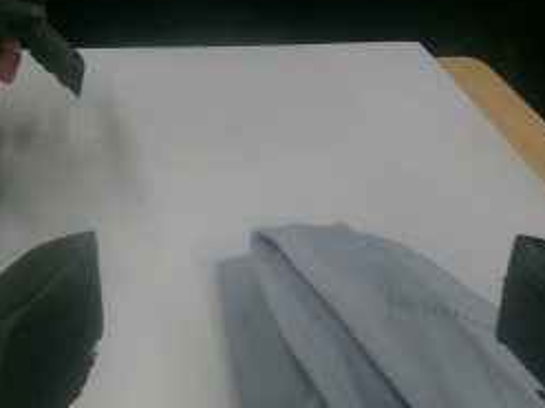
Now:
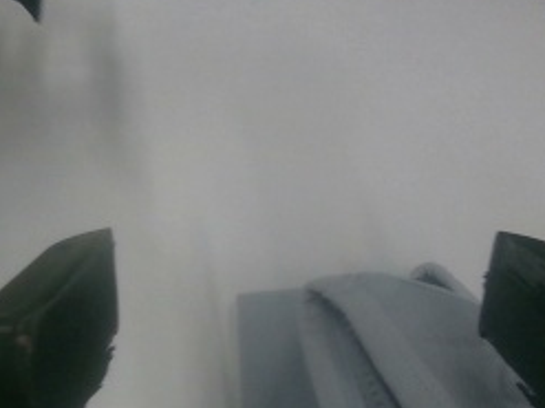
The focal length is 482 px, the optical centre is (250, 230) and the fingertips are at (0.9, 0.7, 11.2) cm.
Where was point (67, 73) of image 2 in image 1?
[85, 136]
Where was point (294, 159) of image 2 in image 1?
[249, 180]
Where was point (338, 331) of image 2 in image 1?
[283, 265]
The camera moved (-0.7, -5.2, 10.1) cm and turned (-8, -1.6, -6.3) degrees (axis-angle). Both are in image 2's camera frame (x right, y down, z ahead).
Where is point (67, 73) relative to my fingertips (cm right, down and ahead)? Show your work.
In image 1: (85, 136)
Lens distortion: small
Without the rotation = (85, 136) rotated by (8, 1.6, 6.3) degrees = (109, 47)
Disparity in x = 109 − 67 = 42 px
Pixels from centre = 109 − 250 = -141 px
Depth = (focal length × move right − pixels from centre × move ahead) / disparity = (482 × (-0.7) − (-141) × 10.1) / 42 = (-337.4 − (-1424.1)) / 42 = 1086.7 / 42 = 25.9 cm
Right of the camera ≈ -10.0 cm
Down from the camera ≈ -8.6 cm
From the fingertips = (right, down, depth) − fingertips = (-10.0, -8.6, 25.9) − (0.9, 0.7, 11.2) = (-10.9, -9.3, 14.7) cm
Would closing now pinch that exact spot? no
